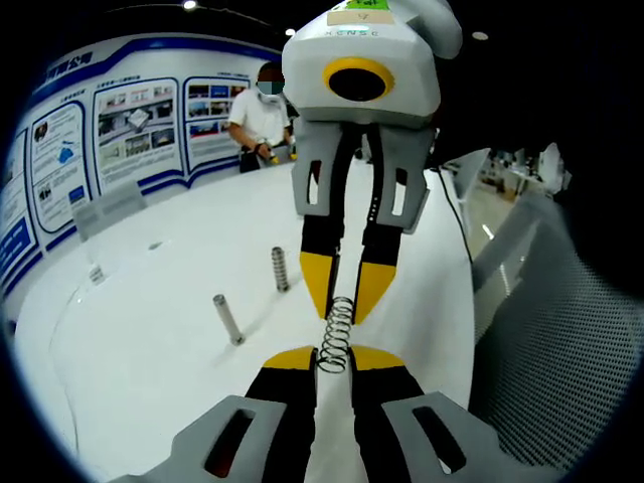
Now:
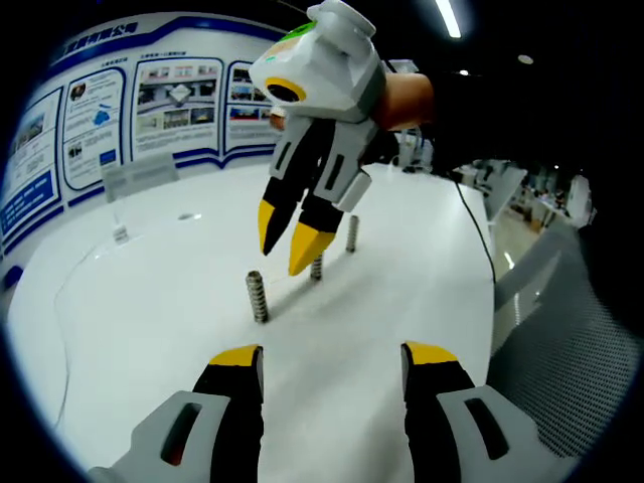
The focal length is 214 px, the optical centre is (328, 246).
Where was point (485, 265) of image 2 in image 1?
[460, 245]
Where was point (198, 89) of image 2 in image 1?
[156, 111]
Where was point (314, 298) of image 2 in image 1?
[285, 310]
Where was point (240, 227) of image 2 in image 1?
[209, 248]
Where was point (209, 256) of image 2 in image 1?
[182, 282]
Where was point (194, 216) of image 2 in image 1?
[164, 243]
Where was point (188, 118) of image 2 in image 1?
[149, 142]
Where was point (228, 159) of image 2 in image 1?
[194, 178]
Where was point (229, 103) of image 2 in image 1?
[188, 121]
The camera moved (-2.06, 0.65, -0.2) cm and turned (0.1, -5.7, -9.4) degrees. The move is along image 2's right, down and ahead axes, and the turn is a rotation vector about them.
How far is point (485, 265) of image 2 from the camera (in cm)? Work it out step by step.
Match in image 1: (460, 245)
Lens distortion: too large to triangulate
Depth: about 33.1 cm
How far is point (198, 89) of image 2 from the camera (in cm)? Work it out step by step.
Match in image 1: (156, 111)
Lens distortion: too large to triangulate
Depth: about 135.4 cm
